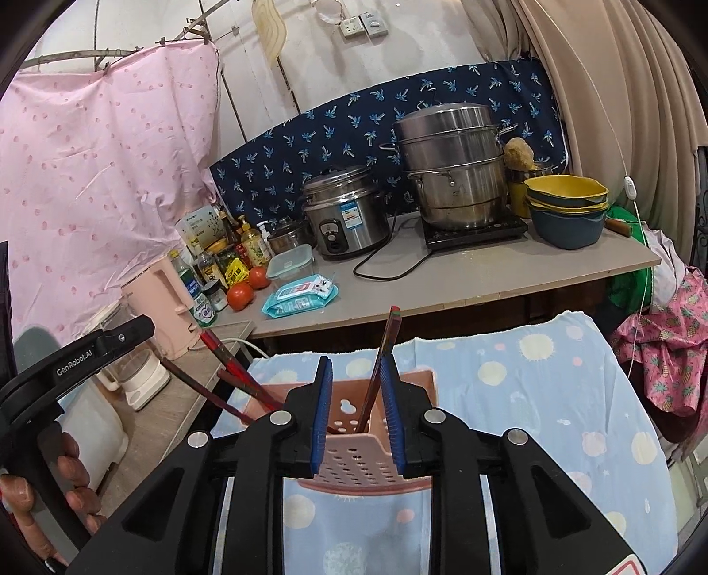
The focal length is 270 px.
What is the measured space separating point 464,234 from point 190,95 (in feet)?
3.92

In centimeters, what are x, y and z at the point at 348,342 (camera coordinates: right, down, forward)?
(-1.8, 10.2, 62.5)

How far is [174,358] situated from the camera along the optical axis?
0.59 metres

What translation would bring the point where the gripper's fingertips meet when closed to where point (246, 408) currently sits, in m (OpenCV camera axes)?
(-0.112, 0.076, 0.118)

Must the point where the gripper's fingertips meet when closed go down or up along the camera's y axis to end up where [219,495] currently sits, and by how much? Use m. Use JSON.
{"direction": "down", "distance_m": 0.021}

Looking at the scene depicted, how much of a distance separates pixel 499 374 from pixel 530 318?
38.8 centimetres

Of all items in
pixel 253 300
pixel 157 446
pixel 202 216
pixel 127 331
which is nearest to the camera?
pixel 127 331

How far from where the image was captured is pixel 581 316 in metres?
0.38

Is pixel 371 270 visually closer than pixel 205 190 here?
Yes

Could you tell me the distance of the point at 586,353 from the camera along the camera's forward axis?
0.31 m

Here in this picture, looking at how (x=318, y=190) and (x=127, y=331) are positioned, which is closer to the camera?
(x=127, y=331)

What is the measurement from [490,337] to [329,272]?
50.3 centimetres

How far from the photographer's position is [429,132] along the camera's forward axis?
1.758 feet

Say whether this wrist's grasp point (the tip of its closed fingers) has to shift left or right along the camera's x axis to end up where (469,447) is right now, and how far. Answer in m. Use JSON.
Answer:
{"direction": "right", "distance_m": 0.030}

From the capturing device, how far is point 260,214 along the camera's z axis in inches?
44.99

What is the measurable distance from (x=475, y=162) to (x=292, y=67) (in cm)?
89.3

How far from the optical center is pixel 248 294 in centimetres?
78.3

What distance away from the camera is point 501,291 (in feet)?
1.57

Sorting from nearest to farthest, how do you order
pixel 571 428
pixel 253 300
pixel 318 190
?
1. pixel 571 428
2. pixel 318 190
3. pixel 253 300

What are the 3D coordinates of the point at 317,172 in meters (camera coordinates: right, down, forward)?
(-0.152, -0.486, 0.982)

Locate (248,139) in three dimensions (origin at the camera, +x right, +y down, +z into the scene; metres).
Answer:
(-0.483, -0.712, 1.022)

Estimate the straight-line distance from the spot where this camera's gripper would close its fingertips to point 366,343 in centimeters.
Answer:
50.0

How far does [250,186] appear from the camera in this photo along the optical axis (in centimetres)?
105.8

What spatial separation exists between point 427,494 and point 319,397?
0.849ft

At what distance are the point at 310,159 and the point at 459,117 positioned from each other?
62.9cm

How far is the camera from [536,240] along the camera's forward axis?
59.2 cm
